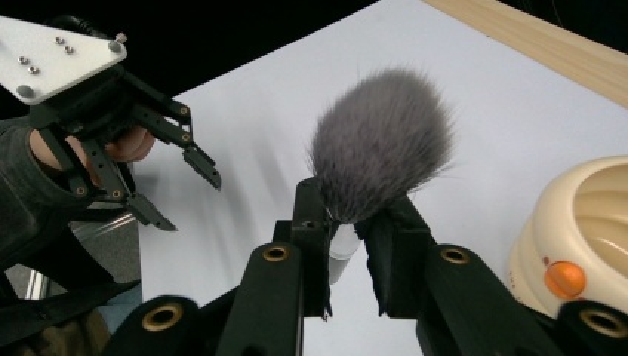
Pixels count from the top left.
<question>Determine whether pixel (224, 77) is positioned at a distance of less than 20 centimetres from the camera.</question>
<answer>nope</answer>
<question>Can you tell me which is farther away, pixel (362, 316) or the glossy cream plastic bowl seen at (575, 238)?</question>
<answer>pixel (362, 316)</answer>
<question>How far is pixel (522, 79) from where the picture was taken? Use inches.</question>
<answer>around 14.3 inches</answer>
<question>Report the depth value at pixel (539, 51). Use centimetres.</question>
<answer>around 41.3 centimetres</answer>
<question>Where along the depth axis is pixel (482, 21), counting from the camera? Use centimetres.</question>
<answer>around 47.9 centimetres</answer>
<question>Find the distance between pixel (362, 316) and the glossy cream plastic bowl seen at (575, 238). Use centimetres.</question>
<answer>around 15.6 centimetres</answer>
